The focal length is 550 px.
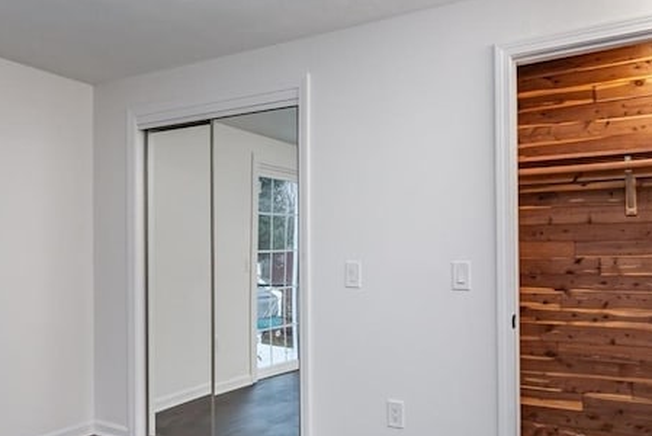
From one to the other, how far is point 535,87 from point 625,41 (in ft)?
2.95

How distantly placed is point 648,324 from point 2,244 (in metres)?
3.64

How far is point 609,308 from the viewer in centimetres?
289

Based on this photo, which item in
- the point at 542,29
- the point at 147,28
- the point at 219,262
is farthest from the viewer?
the point at 219,262

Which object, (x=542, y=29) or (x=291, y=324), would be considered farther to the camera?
(x=291, y=324)

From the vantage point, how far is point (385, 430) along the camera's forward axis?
262 centimetres

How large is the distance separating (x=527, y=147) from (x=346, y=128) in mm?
1096

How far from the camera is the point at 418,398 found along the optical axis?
2.54 meters

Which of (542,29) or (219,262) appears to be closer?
(542,29)

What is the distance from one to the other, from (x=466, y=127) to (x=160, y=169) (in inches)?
83.3

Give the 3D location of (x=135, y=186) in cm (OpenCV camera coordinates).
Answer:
(-123, -20, 364)

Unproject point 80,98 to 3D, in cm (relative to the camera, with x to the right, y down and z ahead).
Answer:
(-165, -80, 381)

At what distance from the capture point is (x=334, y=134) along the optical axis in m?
2.86

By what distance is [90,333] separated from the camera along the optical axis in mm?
3763

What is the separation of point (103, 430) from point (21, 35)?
8.11 ft

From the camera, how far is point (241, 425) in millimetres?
3425

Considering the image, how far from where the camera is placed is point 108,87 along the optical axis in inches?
150

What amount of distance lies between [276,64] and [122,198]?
4.71 feet

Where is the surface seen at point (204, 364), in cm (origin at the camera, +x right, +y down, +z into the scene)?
(-79, 95, 357)

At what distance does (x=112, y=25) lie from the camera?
2.82 metres

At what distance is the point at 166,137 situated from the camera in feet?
12.1

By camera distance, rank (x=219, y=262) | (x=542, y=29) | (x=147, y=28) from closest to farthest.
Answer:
1. (x=542, y=29)
2. (x=147, y=28)
3. (x=219, y=262)

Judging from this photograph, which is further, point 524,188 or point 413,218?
point 524,188
